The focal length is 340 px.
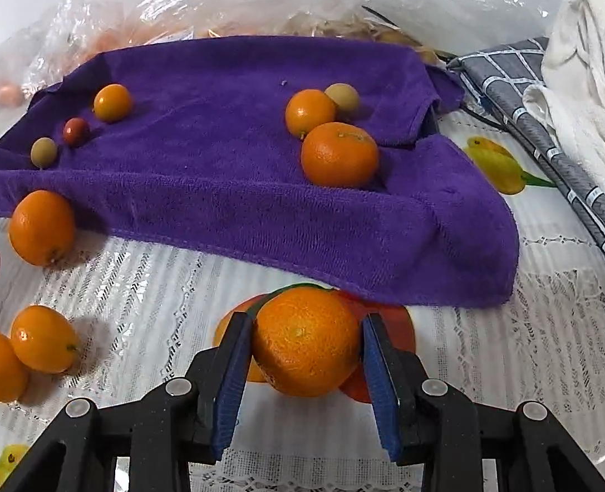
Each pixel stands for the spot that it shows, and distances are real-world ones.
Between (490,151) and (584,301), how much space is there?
5.10 inches

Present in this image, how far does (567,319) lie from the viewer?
0.437 ft

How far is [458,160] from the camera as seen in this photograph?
14.9 cm

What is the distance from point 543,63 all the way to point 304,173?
26.3cm

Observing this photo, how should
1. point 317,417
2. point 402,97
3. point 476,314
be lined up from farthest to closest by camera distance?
point 402,97 → point 476,314 → point 317,417

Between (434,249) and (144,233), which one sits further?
(144,233)

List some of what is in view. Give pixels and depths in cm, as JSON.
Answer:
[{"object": "longan", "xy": [43, 151], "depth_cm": 20.2}, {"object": "mandarin", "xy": [305, 349], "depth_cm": 10.1}, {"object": "purple towel", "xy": [245, 190], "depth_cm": 14.0}, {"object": "red fruit", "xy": [75, 131], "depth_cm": 21.6}]

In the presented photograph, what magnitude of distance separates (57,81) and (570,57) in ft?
1.766

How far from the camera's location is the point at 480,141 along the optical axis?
226mm

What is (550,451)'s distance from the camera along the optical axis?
51 mm

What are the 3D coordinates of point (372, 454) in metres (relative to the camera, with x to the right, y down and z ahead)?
(0.025, 0.076, 0.107)

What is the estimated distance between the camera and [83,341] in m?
0.135

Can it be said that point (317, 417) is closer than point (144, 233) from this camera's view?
Yes

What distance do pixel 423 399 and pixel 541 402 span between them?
0.088 m

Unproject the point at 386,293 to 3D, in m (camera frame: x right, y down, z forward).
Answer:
(0.036, 0.020, 0.142)

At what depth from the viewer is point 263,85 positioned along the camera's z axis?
0.880ft

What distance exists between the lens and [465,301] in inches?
5.53

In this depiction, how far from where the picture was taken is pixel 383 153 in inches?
7.74
